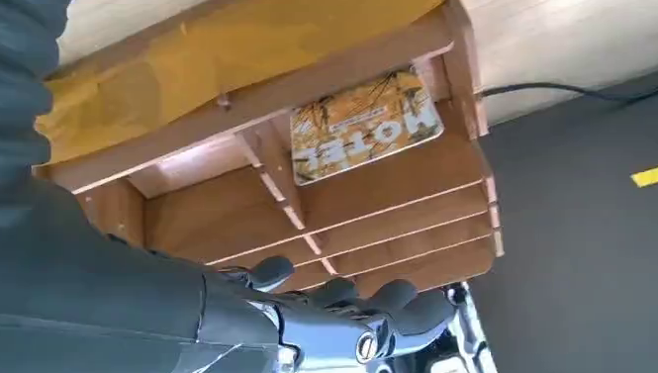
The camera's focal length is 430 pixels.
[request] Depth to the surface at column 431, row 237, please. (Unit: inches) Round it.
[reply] 11 inches
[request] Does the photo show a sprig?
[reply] no
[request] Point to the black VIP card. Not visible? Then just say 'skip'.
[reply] skip
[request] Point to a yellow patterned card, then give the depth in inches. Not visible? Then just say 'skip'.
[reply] column 367, row 124, 6 inches
